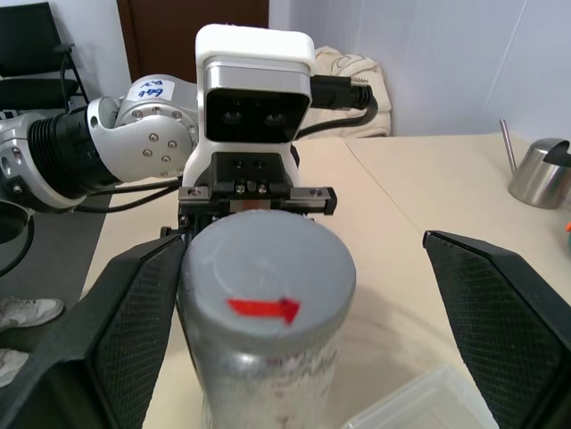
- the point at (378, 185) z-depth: 562 millimeters
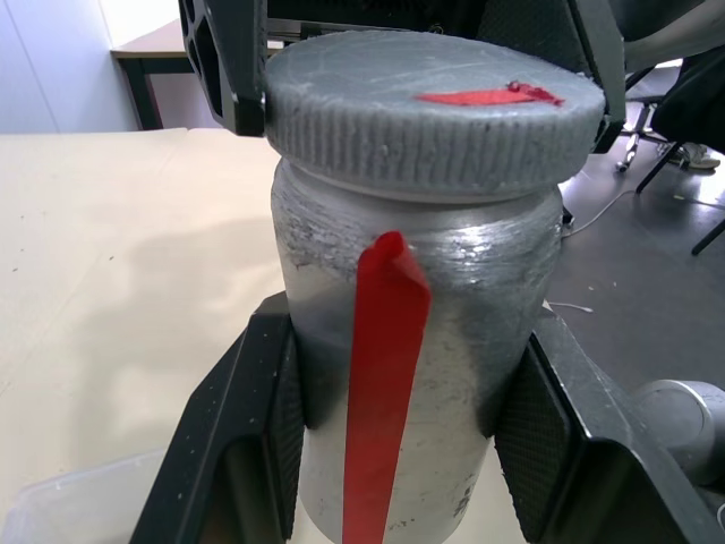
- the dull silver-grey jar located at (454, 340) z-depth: 61 millimeters
